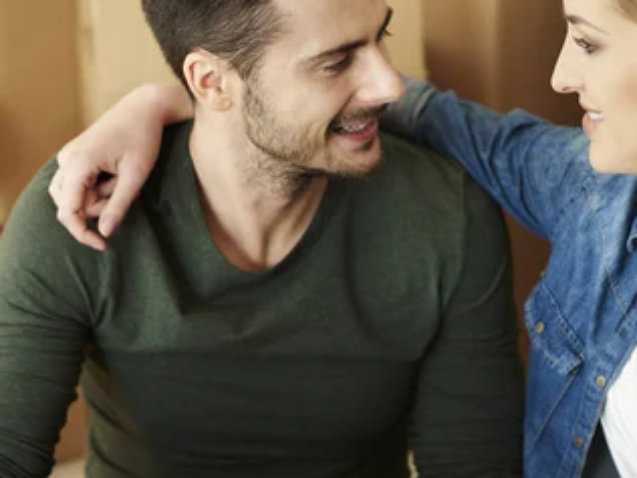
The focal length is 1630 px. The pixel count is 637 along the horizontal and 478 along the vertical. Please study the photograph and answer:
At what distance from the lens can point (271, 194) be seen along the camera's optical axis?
1544mm

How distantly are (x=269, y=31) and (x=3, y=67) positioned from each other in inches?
40.6

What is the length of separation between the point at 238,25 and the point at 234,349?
30 centimetres

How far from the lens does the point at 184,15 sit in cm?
152

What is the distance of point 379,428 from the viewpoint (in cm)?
159

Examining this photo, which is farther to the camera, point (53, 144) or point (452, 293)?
point (53, 144)

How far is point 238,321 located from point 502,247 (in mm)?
262

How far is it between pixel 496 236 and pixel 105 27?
2.57 ft

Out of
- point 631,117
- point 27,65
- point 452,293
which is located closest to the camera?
point 631,117

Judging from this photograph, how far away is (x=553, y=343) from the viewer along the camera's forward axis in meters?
1.47

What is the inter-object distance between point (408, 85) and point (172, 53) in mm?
258

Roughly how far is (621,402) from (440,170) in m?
0.30

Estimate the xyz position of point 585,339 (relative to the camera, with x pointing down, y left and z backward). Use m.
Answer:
(0.09, -0.24, -1.44)

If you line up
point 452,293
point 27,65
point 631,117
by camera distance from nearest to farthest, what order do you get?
1. point 631,117
2. point 452,293
3. point 27,65

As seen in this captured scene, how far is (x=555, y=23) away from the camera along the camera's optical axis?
7.43 ft

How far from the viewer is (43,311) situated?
1518 millimetres

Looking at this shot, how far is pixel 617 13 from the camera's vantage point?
1294mm

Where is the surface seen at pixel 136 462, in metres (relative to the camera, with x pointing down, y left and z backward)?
(0.23, 0.18, -1.63)

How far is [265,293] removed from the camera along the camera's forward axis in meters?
1.55

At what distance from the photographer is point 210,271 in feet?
5.05

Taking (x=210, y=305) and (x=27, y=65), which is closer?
(x=210, y=305)

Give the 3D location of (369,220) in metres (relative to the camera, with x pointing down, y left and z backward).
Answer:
(-0.02, -0.05, -1.56)

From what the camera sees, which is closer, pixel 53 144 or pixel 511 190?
pixel 511 190
